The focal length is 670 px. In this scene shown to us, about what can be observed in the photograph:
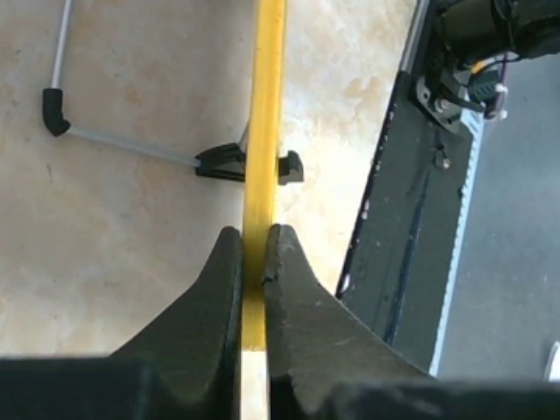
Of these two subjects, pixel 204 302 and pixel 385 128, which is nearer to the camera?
pixel 204 302

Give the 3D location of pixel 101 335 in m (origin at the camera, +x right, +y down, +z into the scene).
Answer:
(-0.096, 0.067, 0.366)

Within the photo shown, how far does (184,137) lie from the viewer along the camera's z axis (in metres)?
0.42

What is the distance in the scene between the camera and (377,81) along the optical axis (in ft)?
1.87

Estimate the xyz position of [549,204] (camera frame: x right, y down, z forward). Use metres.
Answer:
(0.300, -0.007, 0.760)

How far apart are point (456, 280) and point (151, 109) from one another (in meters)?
0.33

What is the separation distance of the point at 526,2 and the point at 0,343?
471mm

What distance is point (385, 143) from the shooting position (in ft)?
1.85

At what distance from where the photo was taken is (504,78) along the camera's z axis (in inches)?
28.68

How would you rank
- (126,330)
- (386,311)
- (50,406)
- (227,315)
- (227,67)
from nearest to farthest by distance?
(50,406) < (227,315) < (126,330) < (227,67) < (386,311)

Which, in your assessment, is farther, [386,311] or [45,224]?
[386,311]

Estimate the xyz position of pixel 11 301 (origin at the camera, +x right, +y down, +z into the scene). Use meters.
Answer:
(-0.133, 0.045, 0.332)

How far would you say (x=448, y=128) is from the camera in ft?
2.06

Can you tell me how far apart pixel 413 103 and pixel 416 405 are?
585 millimetres

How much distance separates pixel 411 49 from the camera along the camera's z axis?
613 mm

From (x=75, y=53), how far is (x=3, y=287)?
13.4cm

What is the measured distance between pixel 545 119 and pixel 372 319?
40.0 cm

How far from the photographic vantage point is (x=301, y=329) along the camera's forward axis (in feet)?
0.30

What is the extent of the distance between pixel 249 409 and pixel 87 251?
0.30 meters

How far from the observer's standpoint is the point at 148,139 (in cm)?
39.9

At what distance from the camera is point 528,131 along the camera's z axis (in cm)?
74.9

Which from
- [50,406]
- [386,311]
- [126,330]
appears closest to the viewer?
[50,406]

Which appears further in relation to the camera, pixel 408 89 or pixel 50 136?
pixel 408 89
